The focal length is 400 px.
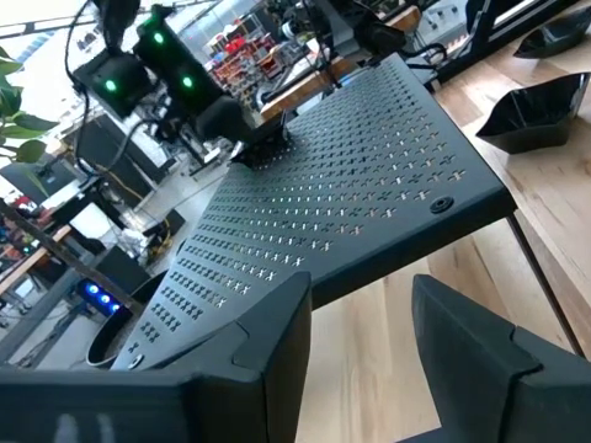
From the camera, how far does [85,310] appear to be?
12.331ft

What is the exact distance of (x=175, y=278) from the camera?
0.925 ft

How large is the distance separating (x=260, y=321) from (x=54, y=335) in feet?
13.35

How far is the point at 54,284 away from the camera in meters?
3.66

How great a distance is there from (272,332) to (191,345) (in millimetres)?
144

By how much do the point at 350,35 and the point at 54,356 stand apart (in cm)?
376.0

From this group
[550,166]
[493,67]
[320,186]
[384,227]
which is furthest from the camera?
[493,67]

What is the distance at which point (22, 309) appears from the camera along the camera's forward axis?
10.926 feet

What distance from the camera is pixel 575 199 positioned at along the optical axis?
0.29 m

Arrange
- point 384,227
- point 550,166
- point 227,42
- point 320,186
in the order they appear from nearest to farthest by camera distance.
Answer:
point 384,227 → point 320,186 → point 550,166 → point 227,42

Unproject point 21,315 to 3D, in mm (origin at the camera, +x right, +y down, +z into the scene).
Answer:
(-2131, 739, 3299)

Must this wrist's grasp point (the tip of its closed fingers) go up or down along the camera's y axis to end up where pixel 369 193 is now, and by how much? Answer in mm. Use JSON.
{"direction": "up", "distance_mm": 34}

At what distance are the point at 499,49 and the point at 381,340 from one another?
0.59 meters

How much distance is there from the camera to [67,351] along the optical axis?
3.52m

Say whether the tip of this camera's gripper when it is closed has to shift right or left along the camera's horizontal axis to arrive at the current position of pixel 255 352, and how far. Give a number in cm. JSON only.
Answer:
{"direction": "left", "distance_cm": 2.7}

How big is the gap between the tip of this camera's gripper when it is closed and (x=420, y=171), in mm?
100

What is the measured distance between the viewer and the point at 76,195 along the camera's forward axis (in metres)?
4.75

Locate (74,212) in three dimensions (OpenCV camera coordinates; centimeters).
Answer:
(-236.5, -9.8, 451.2)

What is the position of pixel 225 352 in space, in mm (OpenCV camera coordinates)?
(-11, 21, 64)

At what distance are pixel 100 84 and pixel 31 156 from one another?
6.76 inches

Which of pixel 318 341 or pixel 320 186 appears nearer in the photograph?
pixel 320 186

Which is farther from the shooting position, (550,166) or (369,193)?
(550,166)

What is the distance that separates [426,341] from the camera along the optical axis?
0.09 m

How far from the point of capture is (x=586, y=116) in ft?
1.19

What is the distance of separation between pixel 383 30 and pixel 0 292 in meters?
3.65

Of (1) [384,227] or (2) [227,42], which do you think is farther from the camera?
(2) [227,42]

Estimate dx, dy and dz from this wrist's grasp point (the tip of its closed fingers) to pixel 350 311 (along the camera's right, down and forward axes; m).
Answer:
(0.031, 0.065, 0.261)
